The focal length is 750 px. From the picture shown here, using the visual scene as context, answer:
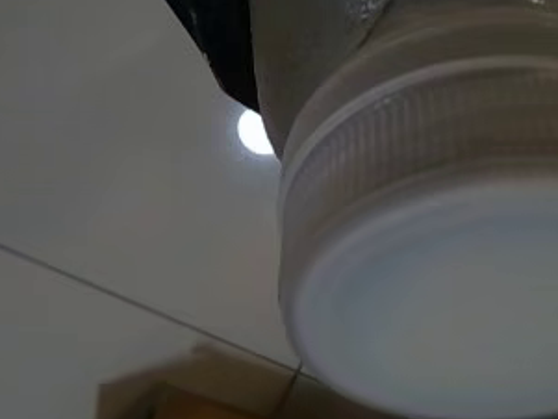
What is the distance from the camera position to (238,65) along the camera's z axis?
8.3cm

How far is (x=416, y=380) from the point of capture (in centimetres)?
7.5

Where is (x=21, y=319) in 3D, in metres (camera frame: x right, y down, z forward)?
(-0.294, 0.126, 0.925)

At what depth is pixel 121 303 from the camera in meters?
0.92

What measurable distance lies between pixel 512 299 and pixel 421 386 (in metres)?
0.02

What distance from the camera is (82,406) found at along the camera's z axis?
3.240ft

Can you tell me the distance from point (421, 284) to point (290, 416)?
0.95 metres

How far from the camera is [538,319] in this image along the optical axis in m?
0.07

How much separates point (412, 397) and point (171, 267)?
81.7 cm

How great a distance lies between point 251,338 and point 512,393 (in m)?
0.87

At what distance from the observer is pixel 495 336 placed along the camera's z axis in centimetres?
6.9

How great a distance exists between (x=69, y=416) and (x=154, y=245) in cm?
27.5

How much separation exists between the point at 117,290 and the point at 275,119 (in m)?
0.86

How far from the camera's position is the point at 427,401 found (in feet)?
0.26

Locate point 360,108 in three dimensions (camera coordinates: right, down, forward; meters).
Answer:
(0.007, -0.008, 0.060)

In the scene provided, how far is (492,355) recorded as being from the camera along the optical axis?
0.07m

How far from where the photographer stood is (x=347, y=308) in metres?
0.07

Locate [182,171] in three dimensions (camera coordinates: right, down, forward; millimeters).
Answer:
(-103, -42, 844)
